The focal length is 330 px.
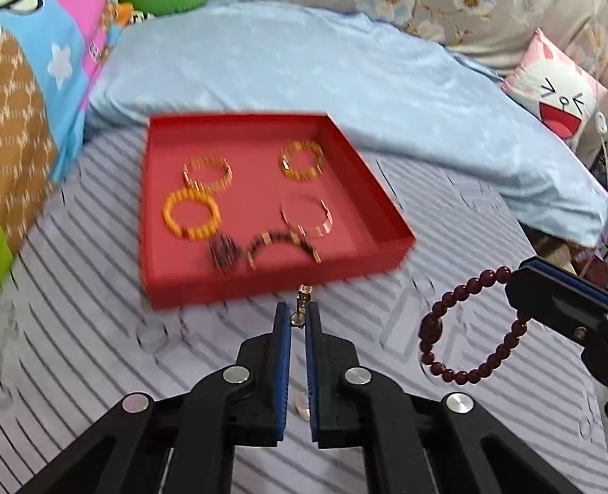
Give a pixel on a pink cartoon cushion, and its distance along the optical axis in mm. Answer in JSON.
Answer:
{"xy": [558, 93], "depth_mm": 810}

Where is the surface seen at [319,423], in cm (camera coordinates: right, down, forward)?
(0.4, 4.0, 6.7)

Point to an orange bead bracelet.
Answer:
(191,213)

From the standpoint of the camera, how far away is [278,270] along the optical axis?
0.25 metres

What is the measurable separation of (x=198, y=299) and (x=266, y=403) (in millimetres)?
193

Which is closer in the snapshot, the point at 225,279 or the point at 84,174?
the point at 225,279

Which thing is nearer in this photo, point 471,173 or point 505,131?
point 471,173

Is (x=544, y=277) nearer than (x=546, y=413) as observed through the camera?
Yes

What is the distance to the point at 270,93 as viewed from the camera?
461 millimetres

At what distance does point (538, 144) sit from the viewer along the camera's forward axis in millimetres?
688

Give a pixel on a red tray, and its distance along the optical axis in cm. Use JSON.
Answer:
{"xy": [286, 277], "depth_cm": 26.5}

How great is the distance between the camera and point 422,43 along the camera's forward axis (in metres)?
0.96

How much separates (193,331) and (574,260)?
1150 millimetres

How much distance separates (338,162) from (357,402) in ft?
1.21

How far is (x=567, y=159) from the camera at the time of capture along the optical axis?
2.387ft

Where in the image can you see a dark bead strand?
[283,237]

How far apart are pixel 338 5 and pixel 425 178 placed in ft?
2.88

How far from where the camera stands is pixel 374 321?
0.953 feet

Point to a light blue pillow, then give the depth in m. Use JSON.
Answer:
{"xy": [350, 66], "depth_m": 0.628}

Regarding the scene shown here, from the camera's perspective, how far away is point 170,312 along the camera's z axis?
253 mm

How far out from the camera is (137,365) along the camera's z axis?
8.55 inches

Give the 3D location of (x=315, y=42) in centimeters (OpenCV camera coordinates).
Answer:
(3.0, -50.3, 70.0)
